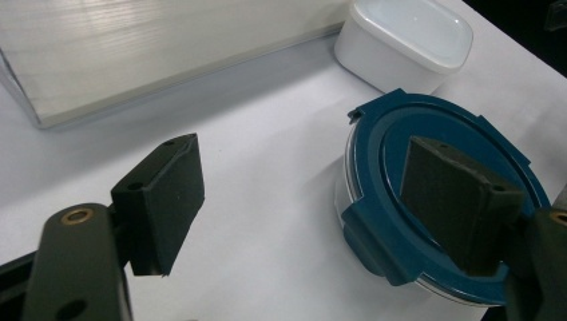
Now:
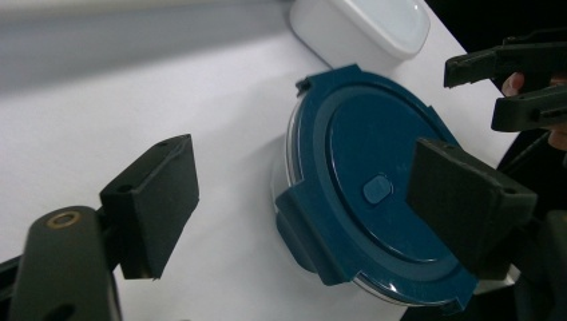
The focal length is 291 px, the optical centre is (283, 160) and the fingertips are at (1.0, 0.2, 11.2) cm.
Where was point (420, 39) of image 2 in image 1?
[464, 51]
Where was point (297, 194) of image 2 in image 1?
[359, 208]
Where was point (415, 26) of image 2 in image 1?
[457, 39]
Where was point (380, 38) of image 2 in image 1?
[422, 59]
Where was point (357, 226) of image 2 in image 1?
[417, 233]
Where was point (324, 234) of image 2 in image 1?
[386, 241]
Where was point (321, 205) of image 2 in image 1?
[381, 216]
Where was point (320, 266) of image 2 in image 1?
[386, 270]
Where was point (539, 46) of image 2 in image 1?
out of view
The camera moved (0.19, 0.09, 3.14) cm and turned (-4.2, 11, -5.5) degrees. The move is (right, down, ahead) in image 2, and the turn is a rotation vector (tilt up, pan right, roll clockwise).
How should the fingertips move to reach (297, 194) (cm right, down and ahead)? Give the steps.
In image 1: (359, 208)
Lens distortion: small
Without the rotation = (359, 208) rotated by (4.2, -11, 5.5) degrees = (297, 189)
Parallax in y = 189 - 194 = -5 px, too small to triangulate
Depth by eye: about 13.5 cm
Right of the camera = (x - centre x) * depth / focal length = (297 - 283) * 13.5 / 291 = 0.6 cm
Down from the camera = (y - centre y) * depth / focal length = (194 - 160) * 13.5 / 291 = 1.6 cm
From the fingertips = (right, down, depth) - fingertips = (0.6, 1.6, 13.5) - (1.0, 0.2, 11.2) = (-0.4, 1.4, 2.3) cm
If I closed now, would that point be between the fingertips? no
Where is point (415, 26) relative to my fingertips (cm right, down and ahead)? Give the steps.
In image 1: (457, 39)
Lens distortion: small
Without the rotation = (457, 39) rotated by (4.2, -11, 5.5) degrees = (403, 40)
Parallax in y = 40 - 26 = 14 px
Pixels from centre = 40 - 160 = -120 px
Depth = (focal length * move down - pixels from centre * move ahead) / parallax = (291 * 0.09 - (-120) * 3.14) / 14 = (26.19 - (-376.8)) / 14 = 402.99 / 14 = 28.8 cm
Right of the camera: about 13.1 cm
Down from the camera: about -13.5 cm
From the fingertips = (right, down, depth) - fingertips = (13.1, -13.5, 28.8) - (1.0, 0.2, 11.2) = (12.1, -13.7, 17.6) cm
If I closed now, would that point be between the fingertips? no
